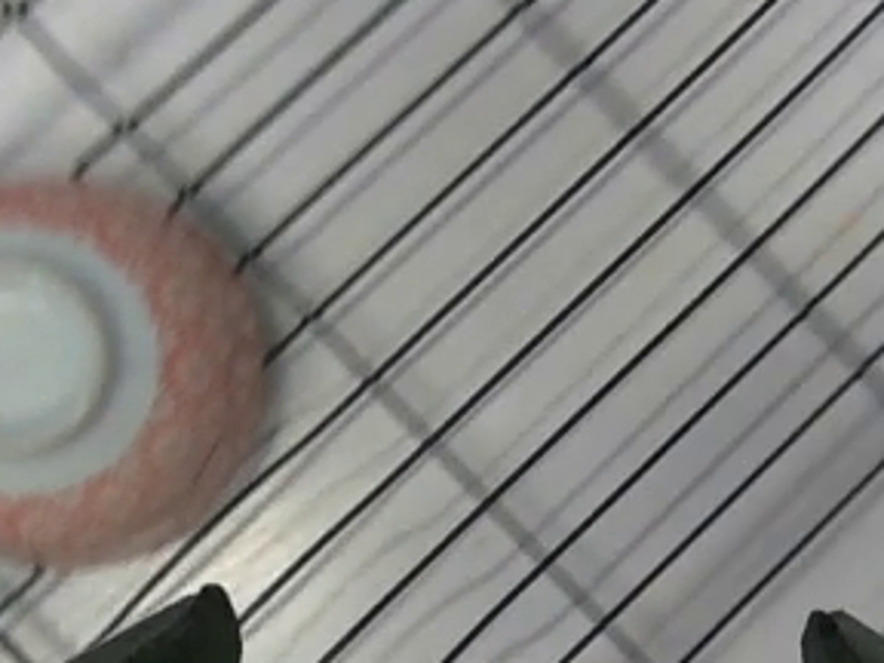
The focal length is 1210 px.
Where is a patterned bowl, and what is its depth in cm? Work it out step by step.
Location: (53, 342)
Edge pixels: (6, 554), (97, 191)
Apparent size = √((97 − 6)² + (554 − 191)²) = 374 px
Real size ≈ 10.2 cm
Distance from the camera = focal length × real size ÷ apparent size = 1210 × 10.2 ÷ 374 = 33.0 cm
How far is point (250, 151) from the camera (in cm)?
38.1
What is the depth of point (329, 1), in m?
0.385
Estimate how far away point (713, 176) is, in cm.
39.9
